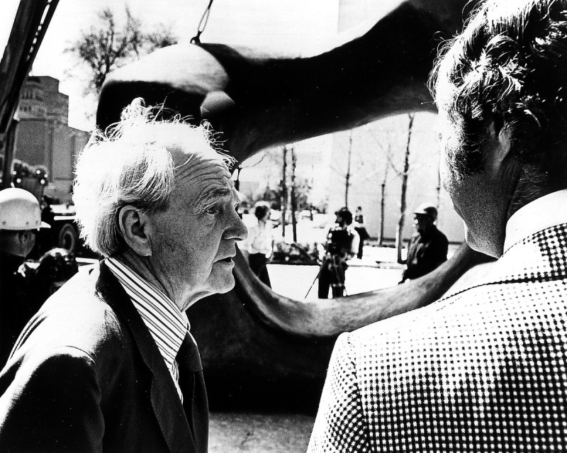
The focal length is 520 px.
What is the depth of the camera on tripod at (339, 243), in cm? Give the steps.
Opposite edges: (340, 226), (340, 256)
True span ~ 21.5 cm
Span in the image = 256 - 226 = 30 px
Distance = focal length * true span / span in the image = 520 * 21.5 / 30 = 372.7 cm
